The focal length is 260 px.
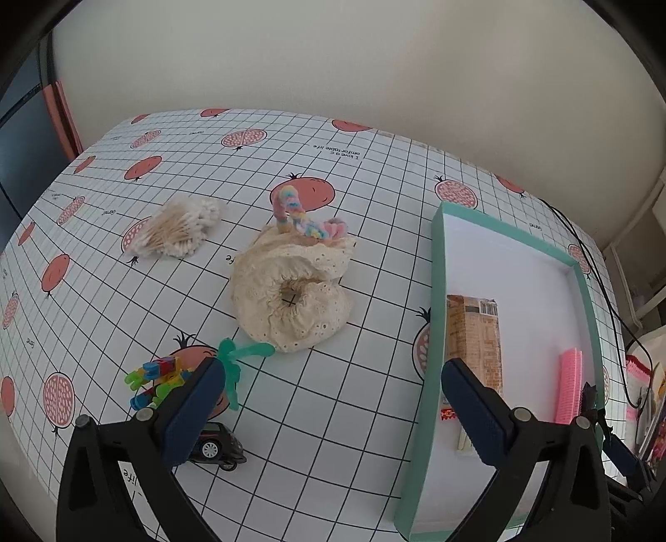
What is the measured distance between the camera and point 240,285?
0.170 meters

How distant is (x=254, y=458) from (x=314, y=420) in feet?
0.165

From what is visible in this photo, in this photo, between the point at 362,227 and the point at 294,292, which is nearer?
the point at 294,292

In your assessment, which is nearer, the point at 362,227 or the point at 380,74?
the point at 362,227

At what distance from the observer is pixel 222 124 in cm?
36.2

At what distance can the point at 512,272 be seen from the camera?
23.0 cm

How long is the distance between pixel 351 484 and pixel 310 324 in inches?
4.53

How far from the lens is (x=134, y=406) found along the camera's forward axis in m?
0.111

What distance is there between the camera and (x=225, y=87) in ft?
1.281

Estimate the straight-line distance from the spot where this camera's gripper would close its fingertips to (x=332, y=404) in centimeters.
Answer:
5.5

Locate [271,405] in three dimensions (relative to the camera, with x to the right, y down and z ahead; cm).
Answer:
(-4.1, 8.0, 15.8)

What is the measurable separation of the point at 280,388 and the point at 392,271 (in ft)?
0.441

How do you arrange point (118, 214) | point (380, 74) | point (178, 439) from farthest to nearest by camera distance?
point (380, 74) → point (118, 214) → point (178, 439)

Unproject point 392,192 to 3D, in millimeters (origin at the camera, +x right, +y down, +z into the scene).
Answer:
(71, -110, 278)

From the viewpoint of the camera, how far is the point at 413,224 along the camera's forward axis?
0.831 ft

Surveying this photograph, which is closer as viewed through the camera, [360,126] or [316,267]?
[316,267]

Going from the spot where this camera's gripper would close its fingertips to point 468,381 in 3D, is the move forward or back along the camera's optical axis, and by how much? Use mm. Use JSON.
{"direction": "back", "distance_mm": 47}

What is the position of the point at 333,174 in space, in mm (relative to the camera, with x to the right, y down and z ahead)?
(2, -136, 288)

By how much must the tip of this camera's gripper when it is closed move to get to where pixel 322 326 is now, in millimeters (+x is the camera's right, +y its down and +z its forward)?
(-6, -8, 41)

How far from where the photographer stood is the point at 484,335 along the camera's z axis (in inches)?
6.47

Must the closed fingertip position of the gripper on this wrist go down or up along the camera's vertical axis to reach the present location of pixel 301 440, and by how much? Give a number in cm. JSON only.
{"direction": "down", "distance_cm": 6.7}

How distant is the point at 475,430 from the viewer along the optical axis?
0.233 ft

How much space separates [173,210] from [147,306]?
0.307 feet

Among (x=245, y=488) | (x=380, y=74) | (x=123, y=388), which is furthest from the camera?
(x=380, y=74)

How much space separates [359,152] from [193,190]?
0.225 meters

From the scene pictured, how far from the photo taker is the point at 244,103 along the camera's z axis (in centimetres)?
41.5

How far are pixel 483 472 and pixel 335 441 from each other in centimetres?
12.4
